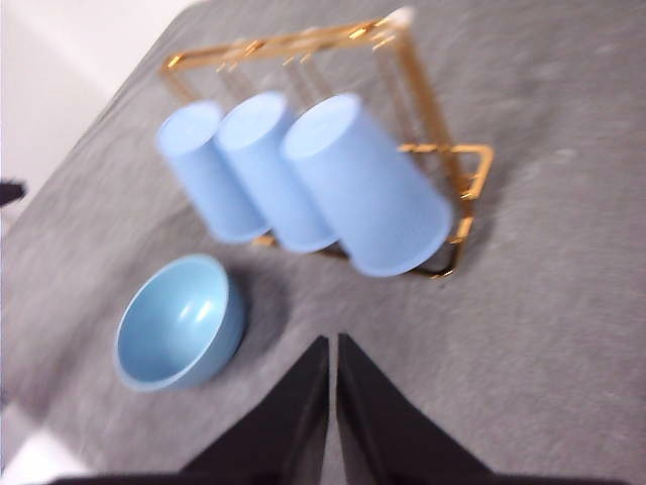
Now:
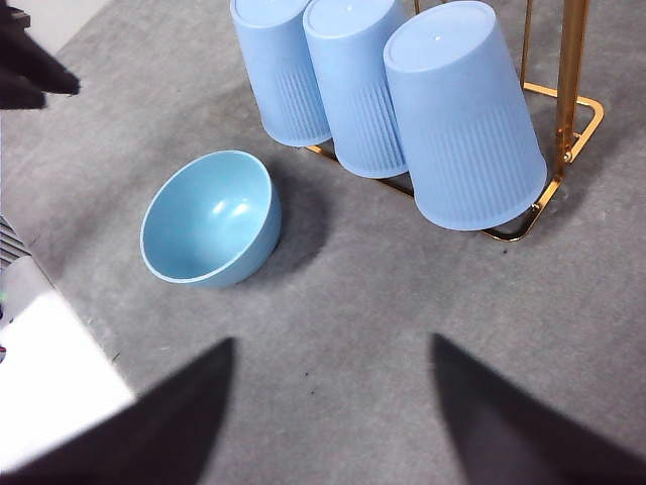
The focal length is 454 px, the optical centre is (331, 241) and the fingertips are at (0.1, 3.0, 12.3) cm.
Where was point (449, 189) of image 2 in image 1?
[372, 241]
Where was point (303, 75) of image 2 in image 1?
[232, 180]
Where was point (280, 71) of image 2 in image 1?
[211, 182]
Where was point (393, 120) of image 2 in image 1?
[313, 198]
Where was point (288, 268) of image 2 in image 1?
[259, 351]
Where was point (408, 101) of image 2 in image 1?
[314, 179]
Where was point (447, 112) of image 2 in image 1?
[347, 180]
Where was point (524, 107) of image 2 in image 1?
[408, 162]
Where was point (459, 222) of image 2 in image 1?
[390, 268]
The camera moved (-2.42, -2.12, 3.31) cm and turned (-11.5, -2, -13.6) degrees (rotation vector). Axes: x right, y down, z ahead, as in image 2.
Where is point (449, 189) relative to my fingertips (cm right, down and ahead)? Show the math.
Match in image 1: (372, 241)
Lens distortion: small
With the camera's turn undone = (372, 241) rotated by (11.5, 2, 13.6) degrees = (399, 161)
Disparity in x = 399 − 449 = -50 px
Pixels from centre = 399 − 331 = 68 px
Depth = (focal length × move right − pixels from centre × move ahead) ÷ disparity = (454 × (-2.42) − 68 × 3.31) ÷ (-50) = (-1098.68 − 225.08) ÷ (-50) = -1323.76 ÷ (-50) = 26.5 cm
Right of the camera = (x − centre x) × depth ÷ focal length = (449 − 331) × 26.5 ÷ 454 = 6.9 cm
Down from the camera = (y − centre y) × depth ÷ focal length = (189 − 241) × 26.5 ÷ 454 = -3.0 cm
Offset = (right, down, depth) − fingertips = (6.9, -3.0, 26.5) − (0.1, 3.0, 12.3) = (6.8, -6.0, 14.2) cm
Between the fingers? no
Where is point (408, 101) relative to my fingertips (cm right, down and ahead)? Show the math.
Match in image 1: (314, 179)
Lens distortion: small
With the camera's turn undone = (314, 179) rotated by (11.5, 2, 13.6) degrees = (356, 83)
Disparity in x = 356 − 408 = -52 px
Pixels from centre = 356 − 331 = 25 px
Depth = (focal length × move right − pixels from centre × move ahead) ÷ disparity = (454 × (-2.42) − 25 × 3.31) ÷ (-52) = (-1098.68 − 82.75) ÷ (-52) = -1181.43 ÷ (-52) = 22.7 cm
Right of the camera = (x − centre x) × depth ÷ focal length = (408 − 331) × 22.7 ÷ 454 = 3.8 cm
Down from the camera = (y − centre y) × depth ÷ focal length = (101 − 241) × 22.7 ÷ 454 = -7.0 cm
Offset = (right, down, depth) − fingertips = (3.8, -7.0, 22.7) − (0.1, 3.0, 12.3) = (3.7, -10.0, 10.4) cm
Between the fingers? no
